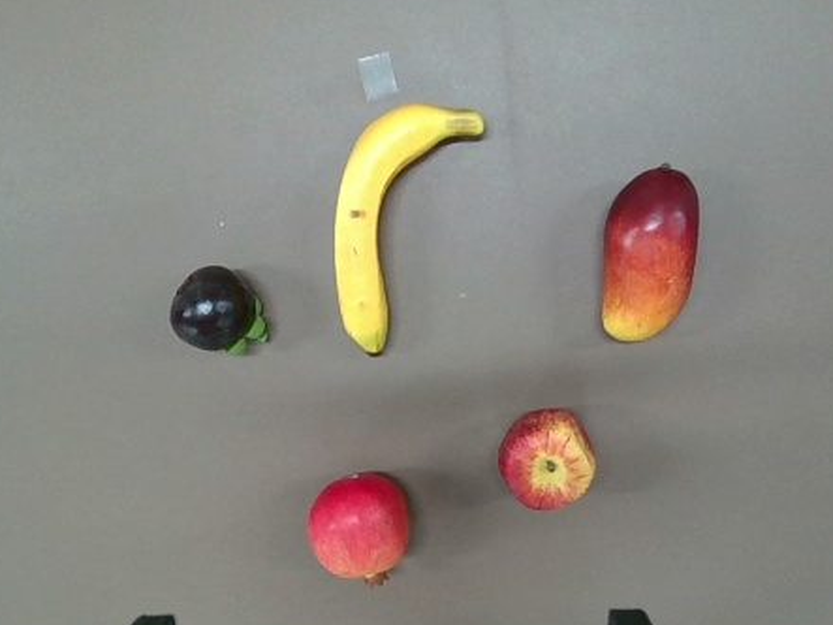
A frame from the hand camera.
**What's the actual width across the apple at (544, 456)?**
From the image, the width of the apple at (544, 456) is estimated at 2.6 inches.

**From the camera, how far is the small plain red fruit at (360, 512)?**
The small plain red fruit at (360, 512) sits 21.0 inches from the camera.

**how wide the small plain red fruit at (360, 512) is?**
Side to side, the width of the small plain red fruit at (360, 512) is about 2.9 inches.

